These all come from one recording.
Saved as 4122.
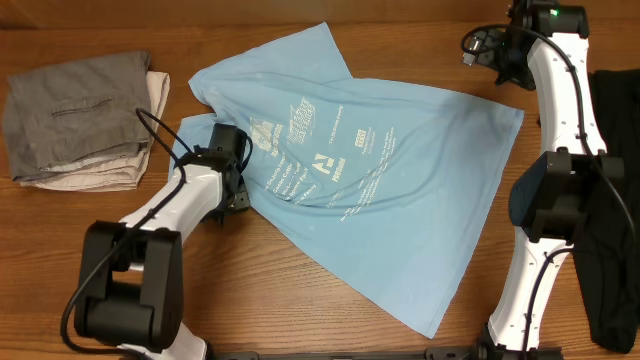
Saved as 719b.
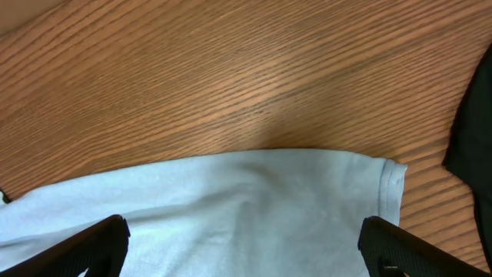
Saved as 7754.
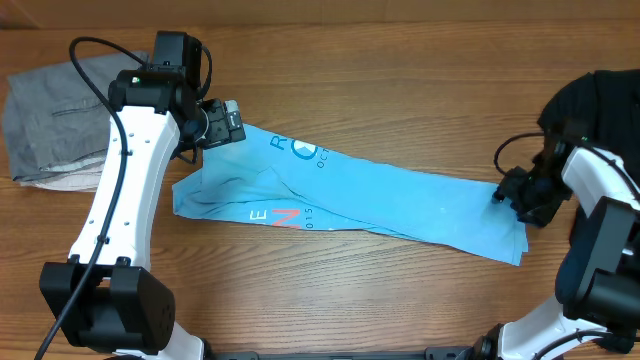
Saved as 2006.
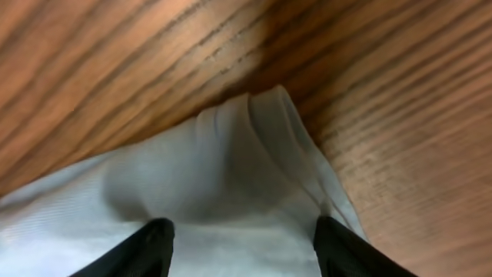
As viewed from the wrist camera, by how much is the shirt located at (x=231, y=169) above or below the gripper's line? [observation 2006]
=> Target offset 24 mm up.
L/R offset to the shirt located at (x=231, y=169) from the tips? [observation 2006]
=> About 4 mm to the left, I think.
